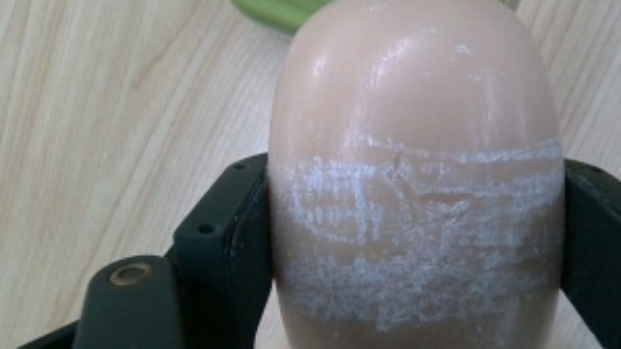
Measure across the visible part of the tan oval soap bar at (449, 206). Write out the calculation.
Actual span: about 4.9 cm
Edge pixels: (271, 206), (561, 206)
Apparent span = 561 - 271 = 290 px
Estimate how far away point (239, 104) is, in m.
0.181
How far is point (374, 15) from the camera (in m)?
0.070
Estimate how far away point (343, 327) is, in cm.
7.3
